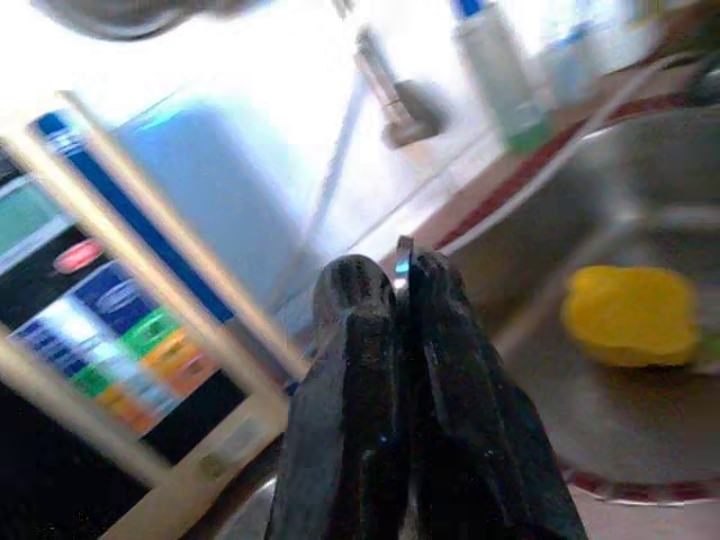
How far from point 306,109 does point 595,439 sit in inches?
16.78

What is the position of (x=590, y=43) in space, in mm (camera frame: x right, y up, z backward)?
(282, 281, -555)

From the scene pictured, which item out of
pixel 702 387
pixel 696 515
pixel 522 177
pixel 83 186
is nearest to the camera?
pixel 696 515

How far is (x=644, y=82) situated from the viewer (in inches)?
21.00

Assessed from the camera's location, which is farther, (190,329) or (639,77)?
(639,77)

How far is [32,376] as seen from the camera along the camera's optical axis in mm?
264

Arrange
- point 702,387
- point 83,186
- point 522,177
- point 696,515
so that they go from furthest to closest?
1. point 522,177
2. point 702,387
3. point 83,186
4. point 696,515

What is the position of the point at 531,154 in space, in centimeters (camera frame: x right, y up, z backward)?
(20.9, 14.2, -55.7)

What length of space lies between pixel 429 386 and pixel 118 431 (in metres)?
0.290

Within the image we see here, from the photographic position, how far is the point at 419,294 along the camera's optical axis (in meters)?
0.086

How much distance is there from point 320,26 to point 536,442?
0.522 meters

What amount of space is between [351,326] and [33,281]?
0.269 meters

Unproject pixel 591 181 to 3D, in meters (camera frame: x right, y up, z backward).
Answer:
(0.276, 0.106, -0.542)

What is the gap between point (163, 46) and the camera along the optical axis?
1.421 ft

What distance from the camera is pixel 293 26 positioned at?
0.479m

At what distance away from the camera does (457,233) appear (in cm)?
50.5

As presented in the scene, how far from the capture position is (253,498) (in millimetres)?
294

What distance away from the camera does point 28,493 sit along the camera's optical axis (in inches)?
10.66

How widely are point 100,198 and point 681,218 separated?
22.78 inches

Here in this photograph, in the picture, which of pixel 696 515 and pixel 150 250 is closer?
pixel 696 515

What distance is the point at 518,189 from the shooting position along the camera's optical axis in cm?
51.5

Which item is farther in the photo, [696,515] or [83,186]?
[83,186]

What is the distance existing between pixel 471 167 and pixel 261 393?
407mm
